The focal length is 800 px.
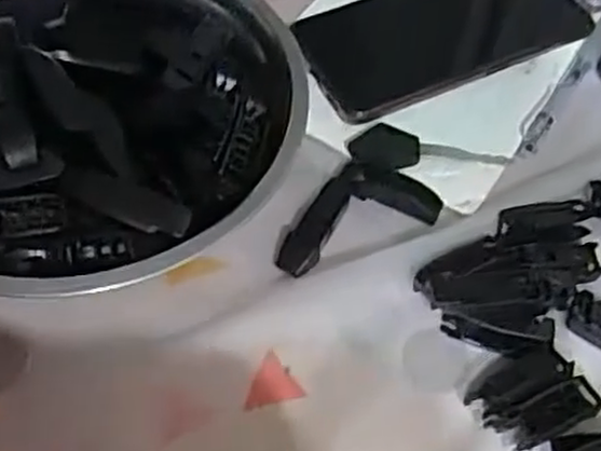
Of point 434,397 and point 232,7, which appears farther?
point 232,7

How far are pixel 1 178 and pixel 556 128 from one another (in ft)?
0.92

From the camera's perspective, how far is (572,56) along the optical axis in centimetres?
45.1

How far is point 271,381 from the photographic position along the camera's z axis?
0.35 metres

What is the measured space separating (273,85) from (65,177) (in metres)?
0.10

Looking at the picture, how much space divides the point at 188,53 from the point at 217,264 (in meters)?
0.10

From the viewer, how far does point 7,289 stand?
306mm

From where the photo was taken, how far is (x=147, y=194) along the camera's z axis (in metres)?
0.33

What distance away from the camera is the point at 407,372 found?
0.35 metres

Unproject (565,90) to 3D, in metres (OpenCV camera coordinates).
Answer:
(0.148, -0.076, 0.440)

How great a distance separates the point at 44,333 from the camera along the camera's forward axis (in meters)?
0.35

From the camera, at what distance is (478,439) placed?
1.101ft

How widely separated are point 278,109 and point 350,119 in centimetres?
6.3

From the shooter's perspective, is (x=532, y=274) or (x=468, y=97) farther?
(x=468, y=97)

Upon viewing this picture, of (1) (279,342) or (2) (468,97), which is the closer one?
(1) (279,342)

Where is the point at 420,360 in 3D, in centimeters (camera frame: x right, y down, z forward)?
(5.4, 6.1, 35.8)

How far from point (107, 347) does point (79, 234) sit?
0.170 ft

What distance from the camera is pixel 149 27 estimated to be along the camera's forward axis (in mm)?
396

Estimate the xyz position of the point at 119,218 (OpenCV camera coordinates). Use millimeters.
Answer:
(-74, -3, 328)

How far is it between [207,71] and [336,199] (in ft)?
0.28

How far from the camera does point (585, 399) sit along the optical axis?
335mm
